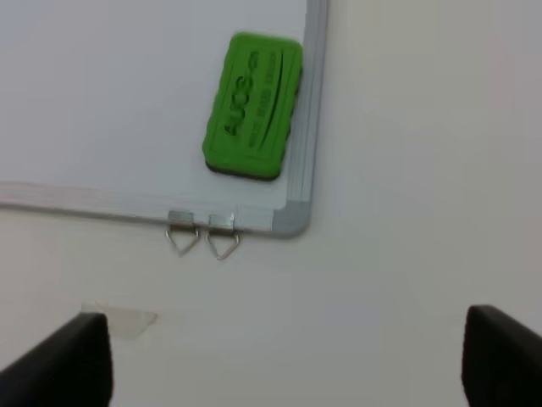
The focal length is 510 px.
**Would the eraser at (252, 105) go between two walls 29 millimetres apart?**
no

